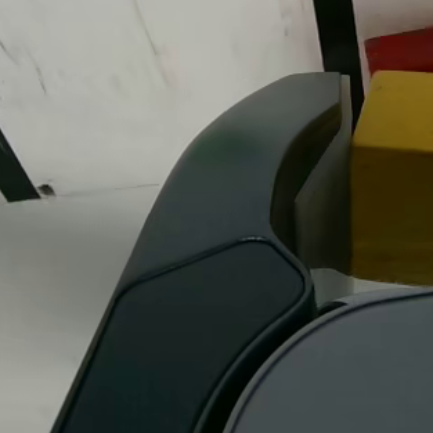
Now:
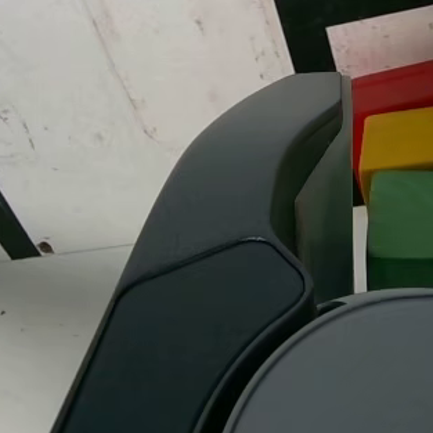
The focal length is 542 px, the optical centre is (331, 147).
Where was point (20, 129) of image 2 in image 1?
[32, 72]
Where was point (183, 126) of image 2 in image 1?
[203, 75]
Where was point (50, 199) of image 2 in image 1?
[57, 143]
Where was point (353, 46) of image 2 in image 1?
[373, 9]
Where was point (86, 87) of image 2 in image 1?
[108, 34]
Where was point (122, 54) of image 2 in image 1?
[150, 4]
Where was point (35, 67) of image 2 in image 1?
[56, 11]
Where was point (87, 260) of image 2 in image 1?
[90, 202]
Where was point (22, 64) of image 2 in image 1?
[42, 8]
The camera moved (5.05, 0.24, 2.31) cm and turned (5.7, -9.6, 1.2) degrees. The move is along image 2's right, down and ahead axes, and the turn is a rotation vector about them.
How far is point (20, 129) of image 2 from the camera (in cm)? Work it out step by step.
In image 1: (32, 72)
Lens distortion: small
Without the rotation = (32, 72) rotated by (-5.7, 9.6, -1.2) degrees = (142, 135)
Parallax in x = 142 − 20 = 122 px
Pixels from centre = 142 − 331 = -189 px
Depth = (focal length × move right − pixels from centre × move ahead) ÷ parallax = (542 × 5.05 − (-189) × 2.31) ÷ 122 = (2737.1 − (-436.59)) ÷ 122 = 3173.69 ÷ 122 = 26.0 cm
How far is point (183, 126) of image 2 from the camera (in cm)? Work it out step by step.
In image 1: (203, 75)
Lens distortion: small
Without the rotation = (203, 75) rotated by (-5.7, 9.6, -1.2) degrees = (296, 132)
Parallax in x = 296 − 183 = 113 px
Pixels from centre = 296 − 331 = -35 px
Depth = (focal length × move right − pixels from centre × move ahead) ÷ parallax = (542 × 5.05 − (-35) × 2.31) ÷ 113 = (2737.1 − (-80.85)) ÷ 113 = 2817.95 ÷ 113 = 24.9 cm
